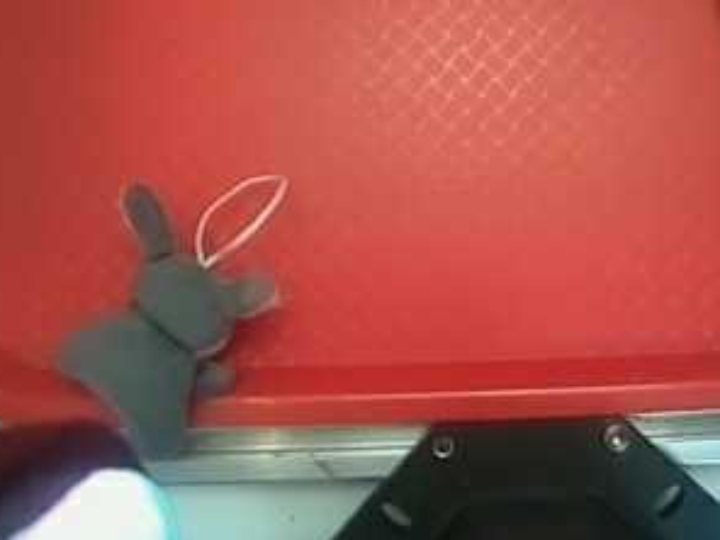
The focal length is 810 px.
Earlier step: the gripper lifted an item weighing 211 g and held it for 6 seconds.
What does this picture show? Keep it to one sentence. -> A small grey plush toy with long ears and a pale hanging loop lies at the edge of a red textured surface, with part of a black gripper at the bottom of the view.
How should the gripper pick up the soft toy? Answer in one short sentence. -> Close gently around its body, since it is soft and will squash easily.
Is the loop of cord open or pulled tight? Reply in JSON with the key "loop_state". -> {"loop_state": "open"}
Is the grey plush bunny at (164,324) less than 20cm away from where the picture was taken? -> Nope
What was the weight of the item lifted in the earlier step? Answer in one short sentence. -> The item weighed 211 g.
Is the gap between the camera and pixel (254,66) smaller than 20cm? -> Nope
